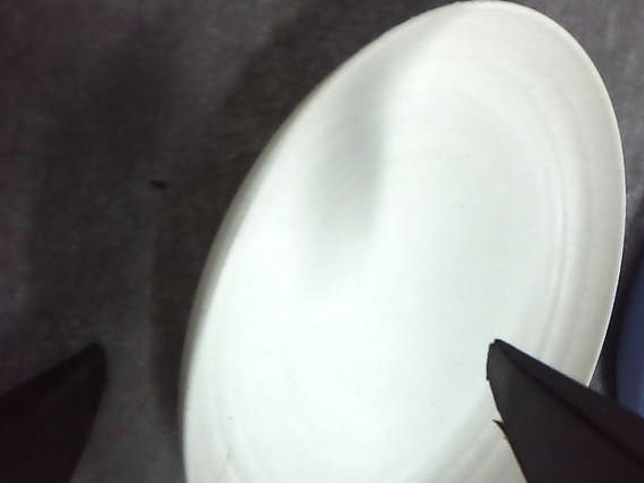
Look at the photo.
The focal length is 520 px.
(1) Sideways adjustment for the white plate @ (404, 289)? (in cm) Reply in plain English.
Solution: 3.7 centimetres right.
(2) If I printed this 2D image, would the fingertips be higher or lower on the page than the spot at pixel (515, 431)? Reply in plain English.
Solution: In the 2D image, the fingertips appear higher than the spot at pixel (515, 431).
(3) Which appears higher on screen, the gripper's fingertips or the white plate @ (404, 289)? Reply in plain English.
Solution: In the image, the white plate @ (404, 289) appears higher than the gripper's fingertips.
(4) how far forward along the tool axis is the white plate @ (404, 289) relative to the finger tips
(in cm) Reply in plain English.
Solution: 6.2 centimetres ahead.
